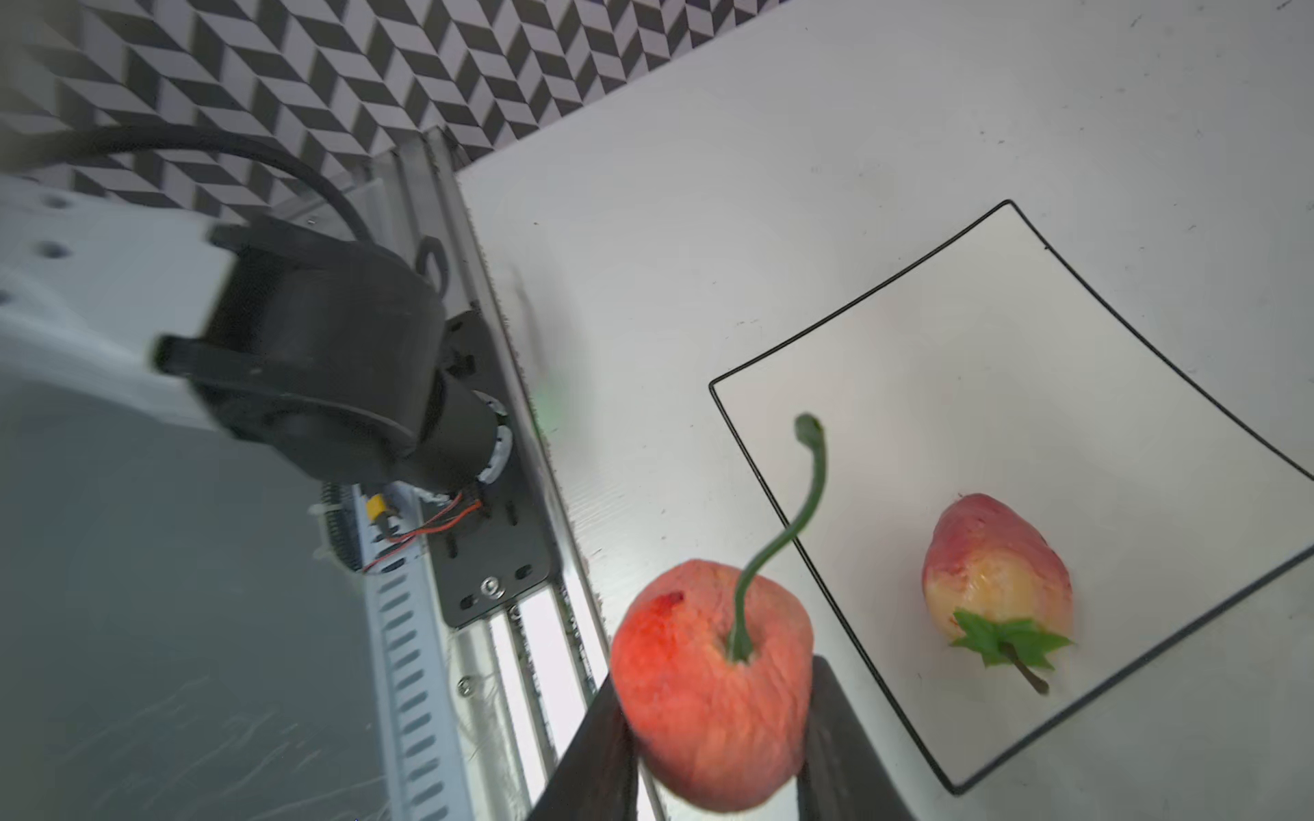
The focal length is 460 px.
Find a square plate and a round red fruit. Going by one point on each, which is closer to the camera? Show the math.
Square plate: at (996, 370), depth: about 26.8 cm
Round red fruit: at (710, 668), depth: about 7.0 cm
Comparison: 7.0 < 26.8
Closer to the camera: round red fruit
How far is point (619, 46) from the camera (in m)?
0.421
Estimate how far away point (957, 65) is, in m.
0.358
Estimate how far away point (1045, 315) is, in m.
0.275
